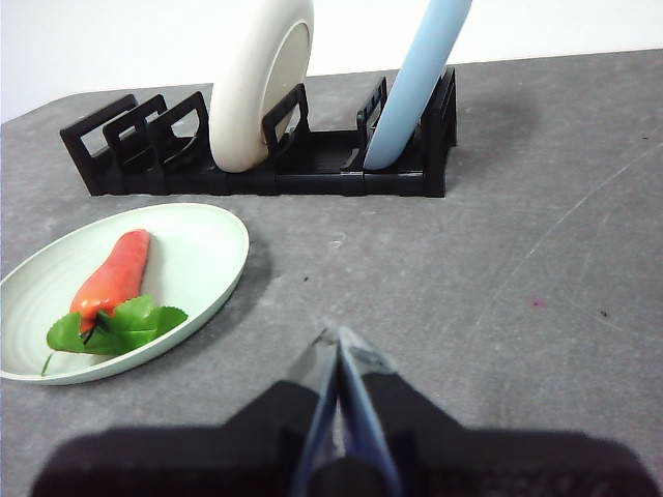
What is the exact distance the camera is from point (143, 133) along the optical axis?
0.53m

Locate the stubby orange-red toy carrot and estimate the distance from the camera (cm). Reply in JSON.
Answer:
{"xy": [112, 273], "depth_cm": 33.2}

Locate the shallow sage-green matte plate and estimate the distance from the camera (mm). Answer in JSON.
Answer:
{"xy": [198, 250], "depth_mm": 397}

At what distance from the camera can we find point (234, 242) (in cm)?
37.3

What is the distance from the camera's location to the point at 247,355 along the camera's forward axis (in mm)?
296

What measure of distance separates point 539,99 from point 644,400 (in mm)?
416

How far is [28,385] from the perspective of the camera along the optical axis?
305 mm

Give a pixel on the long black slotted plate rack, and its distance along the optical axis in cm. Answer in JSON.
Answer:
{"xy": [312, 155], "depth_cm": 51.5}

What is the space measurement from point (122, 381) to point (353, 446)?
0.24m

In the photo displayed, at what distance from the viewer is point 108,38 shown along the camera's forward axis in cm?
87.4

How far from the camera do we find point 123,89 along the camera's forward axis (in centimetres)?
93.2

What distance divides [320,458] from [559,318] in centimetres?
22.3

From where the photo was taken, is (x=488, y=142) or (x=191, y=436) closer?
(x=191, y=436)

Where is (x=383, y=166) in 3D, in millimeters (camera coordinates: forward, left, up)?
(414, -39, 72)

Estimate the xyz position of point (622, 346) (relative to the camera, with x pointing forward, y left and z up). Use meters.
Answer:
(0.257, -0.154, -0.054)

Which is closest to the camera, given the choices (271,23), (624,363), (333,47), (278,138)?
(624,363)

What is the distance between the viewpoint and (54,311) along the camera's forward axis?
366 mm

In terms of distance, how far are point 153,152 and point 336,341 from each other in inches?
16.97

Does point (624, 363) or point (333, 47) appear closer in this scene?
point (624, 363)

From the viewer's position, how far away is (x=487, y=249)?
344 millimetres
